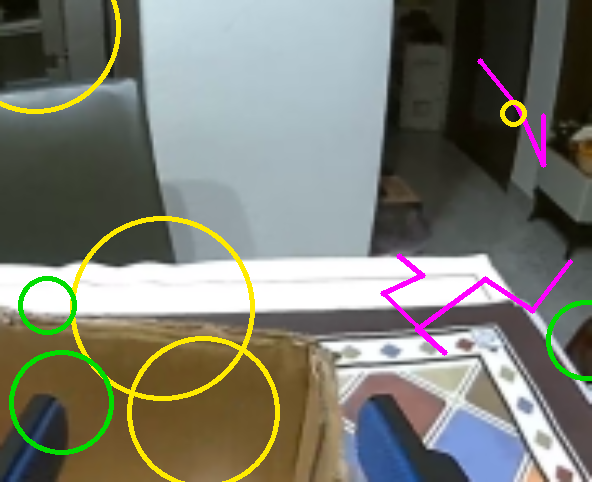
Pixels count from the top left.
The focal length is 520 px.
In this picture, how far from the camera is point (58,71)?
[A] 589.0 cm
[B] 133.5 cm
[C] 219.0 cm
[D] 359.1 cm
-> [B] 133.5 cm
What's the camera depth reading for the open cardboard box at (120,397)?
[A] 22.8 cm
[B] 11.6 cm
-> [A] 22.8 cm
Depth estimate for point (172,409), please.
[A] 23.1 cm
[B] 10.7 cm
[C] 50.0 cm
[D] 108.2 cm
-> [A] 23.1 cm
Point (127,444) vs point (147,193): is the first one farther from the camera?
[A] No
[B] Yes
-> [A] No
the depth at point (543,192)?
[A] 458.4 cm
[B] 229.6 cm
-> [B] 229.6 cm
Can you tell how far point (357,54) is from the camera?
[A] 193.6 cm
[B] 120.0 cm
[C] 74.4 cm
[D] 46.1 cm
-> [B] 120.0 cm
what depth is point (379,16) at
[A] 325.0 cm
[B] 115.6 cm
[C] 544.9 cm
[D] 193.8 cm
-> [B] 115.6 cm
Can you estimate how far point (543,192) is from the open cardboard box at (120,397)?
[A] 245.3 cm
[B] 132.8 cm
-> [A] 245.3 cm
